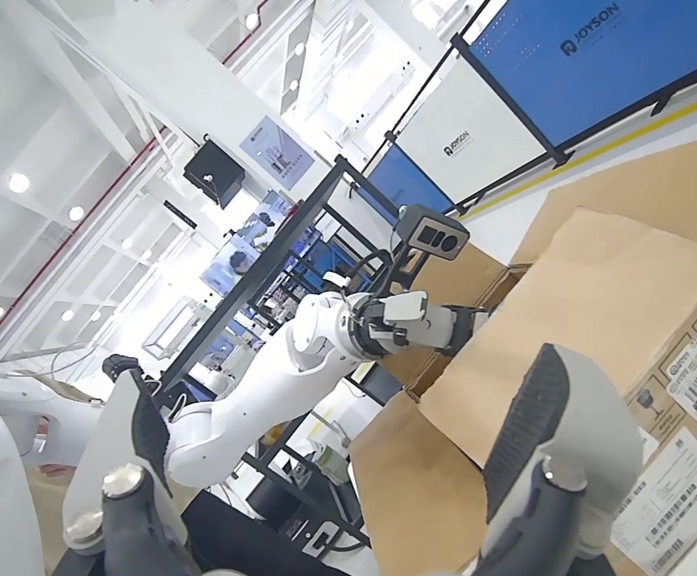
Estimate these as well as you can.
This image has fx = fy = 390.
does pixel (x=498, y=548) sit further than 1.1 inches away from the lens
Yes.

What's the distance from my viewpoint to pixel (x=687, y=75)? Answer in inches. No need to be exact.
79

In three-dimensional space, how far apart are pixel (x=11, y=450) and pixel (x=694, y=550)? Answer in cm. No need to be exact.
62

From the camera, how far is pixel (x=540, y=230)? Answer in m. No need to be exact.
0.52

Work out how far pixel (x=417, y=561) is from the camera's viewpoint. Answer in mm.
285

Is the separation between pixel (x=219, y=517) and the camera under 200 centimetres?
Yes.

